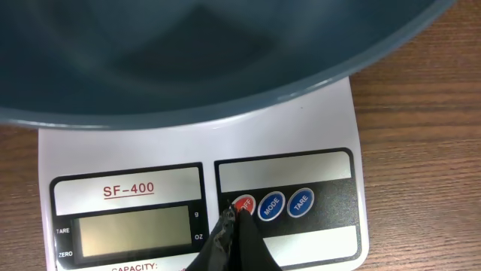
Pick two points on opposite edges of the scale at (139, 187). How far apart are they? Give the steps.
Physical span ≈ 15.2 cm
Opposite edges: (41, 202), (361, 172)
Span in pixels = sqrt((361 - 41)^2 + (202 - 172)^2) = 321 px
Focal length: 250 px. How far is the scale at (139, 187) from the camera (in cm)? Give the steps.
Distance from the camera = focal length * physical span / span in pixels = 250 * 15.2 / 321 = 11.8 cm
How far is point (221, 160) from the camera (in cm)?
11.6
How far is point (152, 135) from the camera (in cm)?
11.4
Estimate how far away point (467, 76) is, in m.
0.158
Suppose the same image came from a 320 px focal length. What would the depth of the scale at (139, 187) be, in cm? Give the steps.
Distance from the camera = focal length * physical span / span in pixels = 320 * 15.2 / 321 = 15.2 cm
